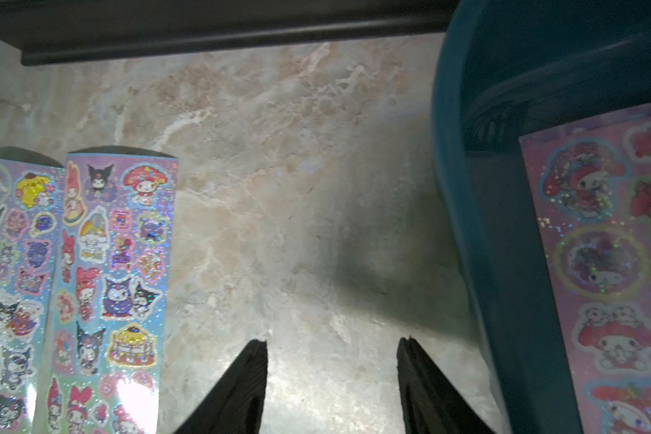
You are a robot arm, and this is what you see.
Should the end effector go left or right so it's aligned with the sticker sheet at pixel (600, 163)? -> Right.
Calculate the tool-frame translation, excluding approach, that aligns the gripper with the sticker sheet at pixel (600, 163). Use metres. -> 0.112 m to the right / 0.058 m up.
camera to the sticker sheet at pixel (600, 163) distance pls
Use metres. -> Approx. 0.102 m.
